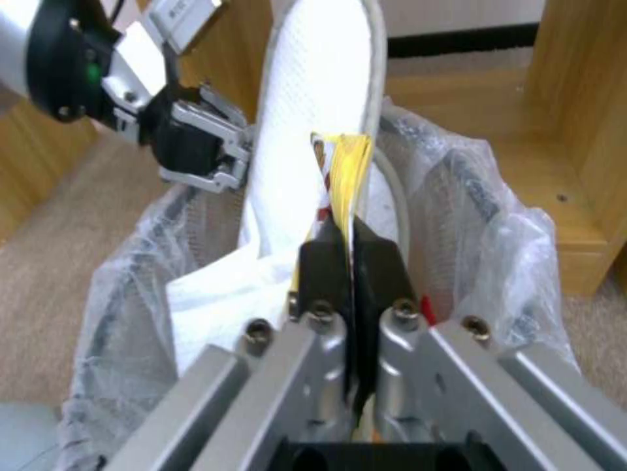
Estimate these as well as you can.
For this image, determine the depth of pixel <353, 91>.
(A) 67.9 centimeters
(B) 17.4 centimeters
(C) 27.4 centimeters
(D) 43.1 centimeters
B
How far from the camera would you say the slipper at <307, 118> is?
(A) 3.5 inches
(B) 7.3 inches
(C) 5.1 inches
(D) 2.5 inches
B
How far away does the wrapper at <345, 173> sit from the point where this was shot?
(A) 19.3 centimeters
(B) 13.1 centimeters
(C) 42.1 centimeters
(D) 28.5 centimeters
B
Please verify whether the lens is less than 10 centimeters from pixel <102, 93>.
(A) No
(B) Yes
A
